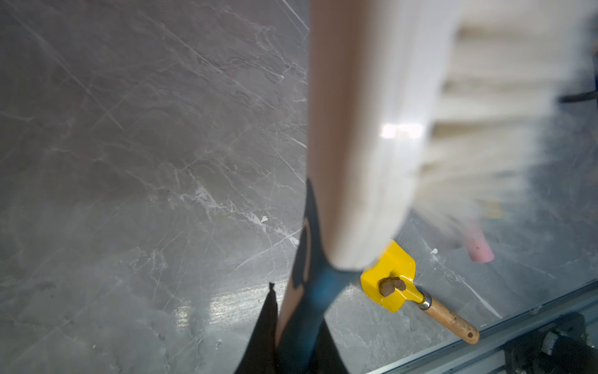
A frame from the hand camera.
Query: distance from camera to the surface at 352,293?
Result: ~26.0 centimeters
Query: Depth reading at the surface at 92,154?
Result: ~19.0 centimeters
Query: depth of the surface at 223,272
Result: ~21.8 centimeters
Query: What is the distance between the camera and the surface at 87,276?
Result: ~18.7 centimeters
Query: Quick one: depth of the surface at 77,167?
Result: ~18.7 centimeters
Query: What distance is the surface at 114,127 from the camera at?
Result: ~19.6 centimeters
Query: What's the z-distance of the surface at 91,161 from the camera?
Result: ~19.0 centimeters
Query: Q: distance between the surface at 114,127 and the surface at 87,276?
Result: ~12.8 centimeters
